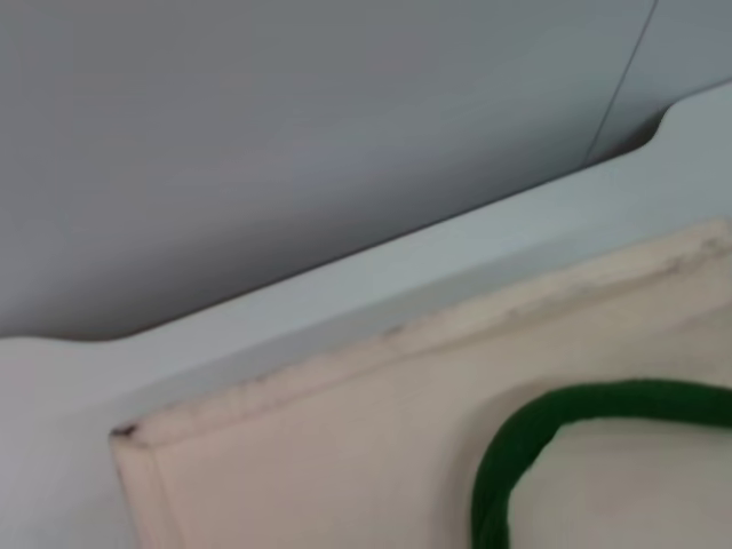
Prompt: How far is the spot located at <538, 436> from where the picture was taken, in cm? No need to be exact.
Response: about 26 centimetres

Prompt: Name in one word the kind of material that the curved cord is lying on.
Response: Fabric

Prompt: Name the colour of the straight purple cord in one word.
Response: Green

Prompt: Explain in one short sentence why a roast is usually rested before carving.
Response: Resting helps the meat keep more of its juices when it is cut.

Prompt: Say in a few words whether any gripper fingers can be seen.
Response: No, none visible

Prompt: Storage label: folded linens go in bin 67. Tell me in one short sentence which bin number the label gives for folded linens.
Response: The label gives bin 67 for folded linens.

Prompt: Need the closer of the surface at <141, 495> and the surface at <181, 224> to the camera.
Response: the surface at <141, 495>

